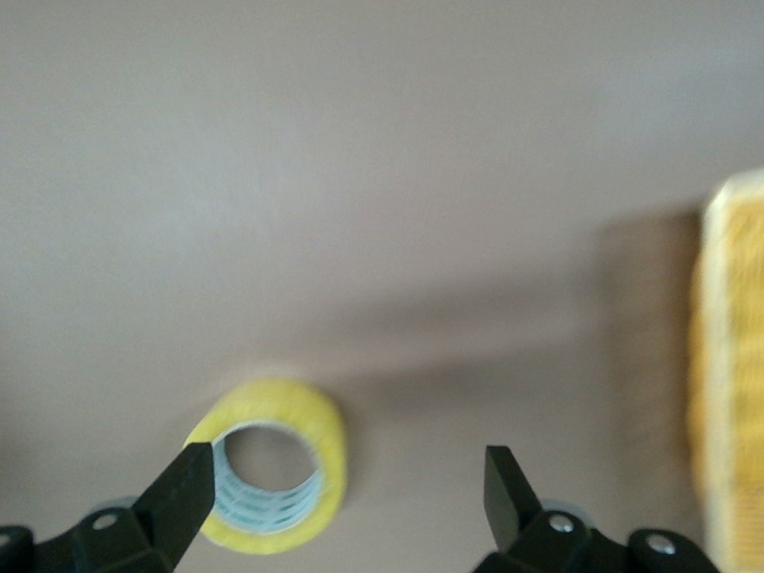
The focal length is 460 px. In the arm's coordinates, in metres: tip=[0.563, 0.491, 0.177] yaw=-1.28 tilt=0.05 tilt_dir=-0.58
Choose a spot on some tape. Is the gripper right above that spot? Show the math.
Tape: at (277, 463)
Spot straight below the gripper: (359, 346)
Gap right in the image ≈ -0.065 m
Gap up in the image ≈ -0.090 m
Image right, in the arm's axes = (cos(yaw), sin(yaw)) = (cos(-1.28), sin(-1.28)) = (0.287, -0.958)
Image up, in the arm's axes = (-sin(yaw), cos(yaw)) = (0.958, 0.287)
Move = gap right · image right + gap up · image up = -0.065 · (0.287, -0.958) + (-0.090) · (0.958, 0.287) = (-0.105, 0.036) m
Target = tip + move = (0.563, 0.491) + (-0.105, 0.036) = (0.458, 0.527) m
Distance to move = √((-0.105)² + 0.036²) = 0.111 m
Lined up (within 0.02 m)? 0.111 ≥ 0.02, so no
